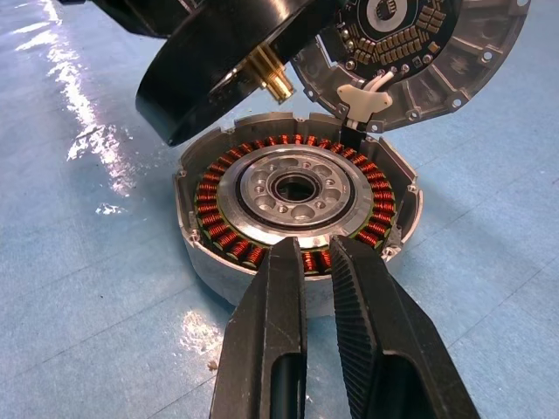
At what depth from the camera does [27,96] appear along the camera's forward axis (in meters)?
0.240

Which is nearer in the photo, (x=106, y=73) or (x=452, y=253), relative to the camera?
(x=452, y=253)

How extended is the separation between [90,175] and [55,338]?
0.301 ft

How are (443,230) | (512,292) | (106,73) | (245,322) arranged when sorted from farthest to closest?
(106,73) → (443,230) → (512,292) → (245,322)

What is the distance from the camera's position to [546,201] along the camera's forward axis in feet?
0.564

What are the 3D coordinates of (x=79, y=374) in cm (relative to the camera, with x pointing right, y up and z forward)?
(-6.6, -5.5, 11.5)

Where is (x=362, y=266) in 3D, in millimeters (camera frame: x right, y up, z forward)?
(20, -13, 80)

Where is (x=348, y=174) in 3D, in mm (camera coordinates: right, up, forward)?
(30, 14, 143)

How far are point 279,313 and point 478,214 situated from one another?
0.142 metres

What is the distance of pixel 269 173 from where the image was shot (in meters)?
0.142

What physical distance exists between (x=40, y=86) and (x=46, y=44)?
78 millimetres

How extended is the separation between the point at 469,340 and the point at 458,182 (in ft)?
0.290

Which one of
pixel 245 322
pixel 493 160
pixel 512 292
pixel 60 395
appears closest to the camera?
pixel 245 322

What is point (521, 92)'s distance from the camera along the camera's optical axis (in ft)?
0.806

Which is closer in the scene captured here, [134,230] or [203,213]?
[203,213]

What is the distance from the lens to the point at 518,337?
12.6 centimetres

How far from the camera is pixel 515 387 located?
0.374 feet

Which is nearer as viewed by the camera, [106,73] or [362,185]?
[362,185]

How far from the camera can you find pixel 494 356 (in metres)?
0.121

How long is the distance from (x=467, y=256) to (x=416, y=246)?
0.022 metres

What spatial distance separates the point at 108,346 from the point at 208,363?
1.43 inches

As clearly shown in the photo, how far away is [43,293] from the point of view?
0.136 meters

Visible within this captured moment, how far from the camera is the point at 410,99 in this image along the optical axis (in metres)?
0.141
